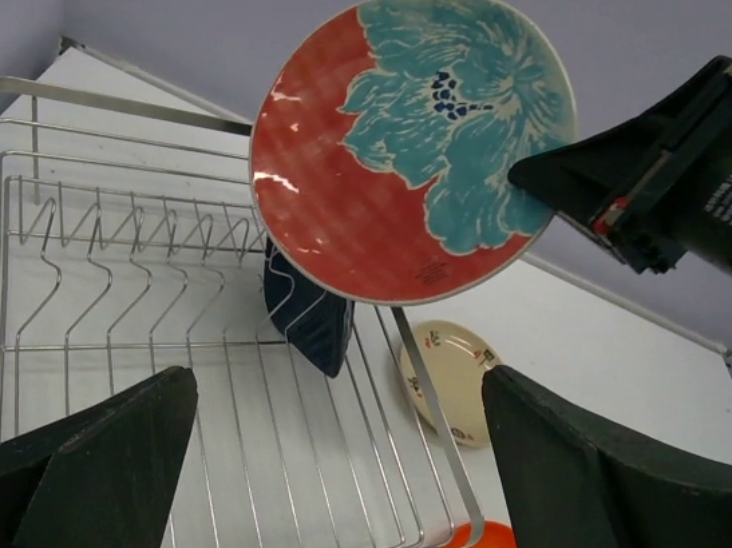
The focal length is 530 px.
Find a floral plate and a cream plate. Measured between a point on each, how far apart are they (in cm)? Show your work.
Floral plate: pixel (396, 123), depth ≈ 33.5 cm
Cream plate: pixel (458, 357), depth ≈ 58.5 cm
Difference in the image plane ≈ 18.9 cm
Depth difference = 58.5 - 33.5 = 25.0 cm
Total distance = √(difference in the image plane² + depth difference²) = √(18.9² + 25.0²) = 31.3 cm
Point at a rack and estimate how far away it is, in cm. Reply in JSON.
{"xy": [113, 261], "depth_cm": 46.0}
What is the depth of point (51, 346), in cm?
39.2
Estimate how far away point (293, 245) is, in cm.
33.0
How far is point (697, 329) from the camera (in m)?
0.914
